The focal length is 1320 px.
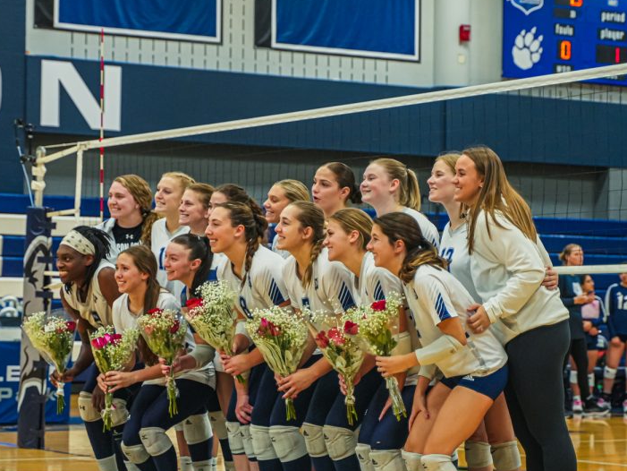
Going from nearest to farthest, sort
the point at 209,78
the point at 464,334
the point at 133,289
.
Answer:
the point at 464,334
the point at 133,289
the point at 209,78

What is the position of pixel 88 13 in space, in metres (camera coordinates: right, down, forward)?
(-2.91, -2.86, 17.08)

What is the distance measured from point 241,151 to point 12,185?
317 cm

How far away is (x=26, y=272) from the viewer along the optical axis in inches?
379

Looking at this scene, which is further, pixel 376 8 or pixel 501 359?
pixel 376 8

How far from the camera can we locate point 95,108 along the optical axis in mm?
16661

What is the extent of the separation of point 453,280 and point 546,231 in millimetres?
13471

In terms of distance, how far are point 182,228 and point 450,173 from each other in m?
1.86

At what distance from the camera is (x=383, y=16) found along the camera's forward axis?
1883 cm

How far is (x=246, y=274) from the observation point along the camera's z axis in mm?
5926

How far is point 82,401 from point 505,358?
97.6 inches

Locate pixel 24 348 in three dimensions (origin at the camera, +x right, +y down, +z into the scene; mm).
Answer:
(-2150, 842, 9792)

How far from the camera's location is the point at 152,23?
1739 cm

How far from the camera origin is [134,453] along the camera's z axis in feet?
20.6

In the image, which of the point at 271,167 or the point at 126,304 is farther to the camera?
the point at 271,167

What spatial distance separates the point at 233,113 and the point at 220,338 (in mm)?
11809

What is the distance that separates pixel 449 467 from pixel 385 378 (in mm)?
448

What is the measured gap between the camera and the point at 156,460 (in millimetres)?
6171

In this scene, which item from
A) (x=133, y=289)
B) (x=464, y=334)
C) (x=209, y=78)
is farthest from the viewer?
(x=209, y=78)

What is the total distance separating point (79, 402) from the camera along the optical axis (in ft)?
21.8

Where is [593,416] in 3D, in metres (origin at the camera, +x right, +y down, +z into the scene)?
(2.89, 1.87, 13.74)

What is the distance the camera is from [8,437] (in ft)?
35.4

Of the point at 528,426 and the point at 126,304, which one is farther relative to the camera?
the point at 126,304
